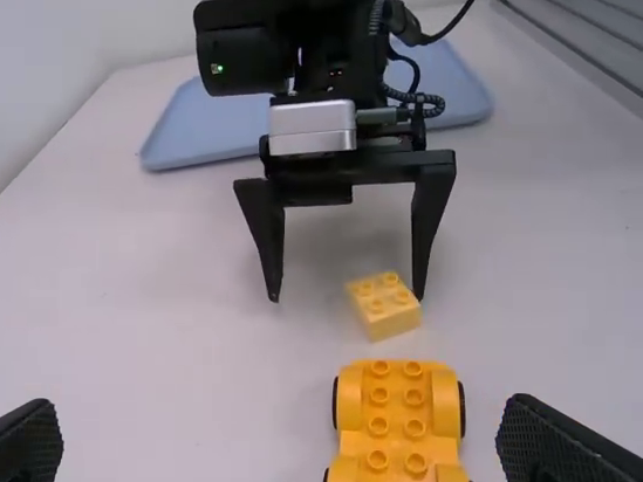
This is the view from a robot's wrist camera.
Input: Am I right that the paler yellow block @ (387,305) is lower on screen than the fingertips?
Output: no
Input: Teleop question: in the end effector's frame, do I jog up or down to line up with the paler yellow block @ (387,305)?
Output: down
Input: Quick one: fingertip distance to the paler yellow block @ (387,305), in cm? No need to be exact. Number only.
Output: 19
